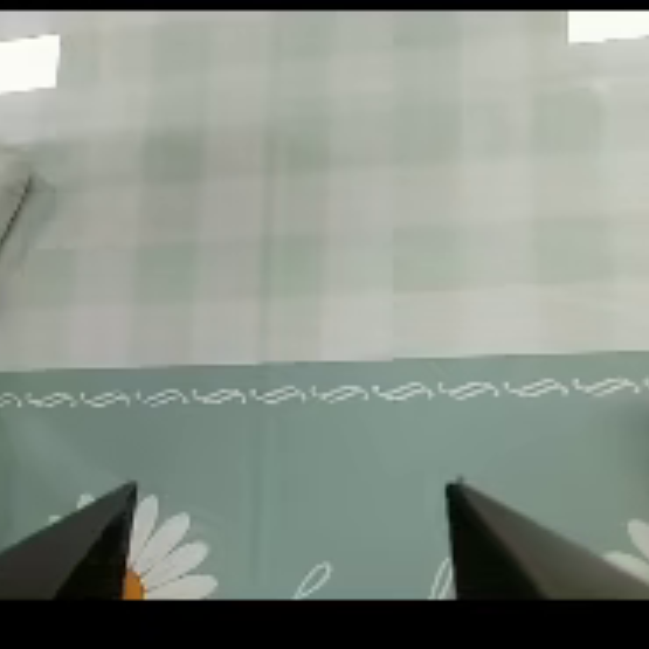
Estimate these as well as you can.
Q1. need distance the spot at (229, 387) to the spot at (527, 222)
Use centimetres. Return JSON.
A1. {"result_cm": 19.6}

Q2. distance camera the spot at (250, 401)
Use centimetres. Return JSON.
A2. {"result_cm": 46.4}

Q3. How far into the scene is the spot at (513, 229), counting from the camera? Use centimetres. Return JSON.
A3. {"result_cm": 46.7}

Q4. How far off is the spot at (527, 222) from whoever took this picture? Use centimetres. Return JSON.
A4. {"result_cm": 46.7}

